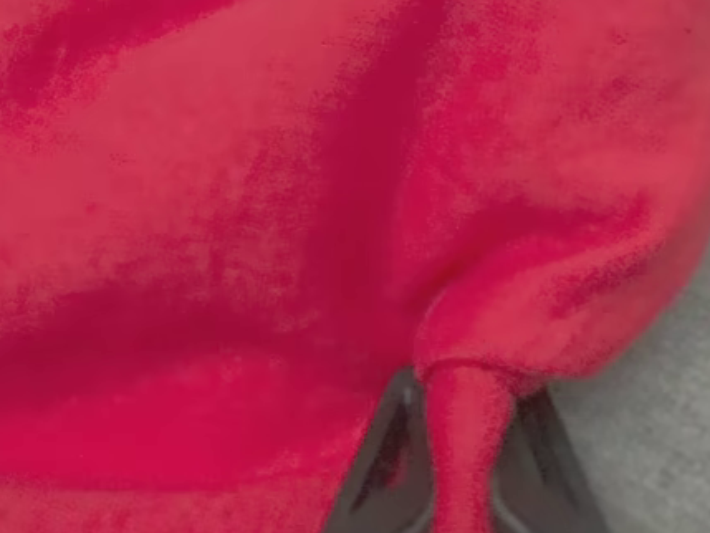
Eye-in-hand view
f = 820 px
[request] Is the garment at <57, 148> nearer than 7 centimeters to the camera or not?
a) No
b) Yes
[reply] a
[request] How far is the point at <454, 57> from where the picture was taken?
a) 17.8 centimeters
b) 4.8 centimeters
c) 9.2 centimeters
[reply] c
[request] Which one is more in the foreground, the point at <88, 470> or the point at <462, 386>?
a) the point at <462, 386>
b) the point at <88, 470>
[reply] a
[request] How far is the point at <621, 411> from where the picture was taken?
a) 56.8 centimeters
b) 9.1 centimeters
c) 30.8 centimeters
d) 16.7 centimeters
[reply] b
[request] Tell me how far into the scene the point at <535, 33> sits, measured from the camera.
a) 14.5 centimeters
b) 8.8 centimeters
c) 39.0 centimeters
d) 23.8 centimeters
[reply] b
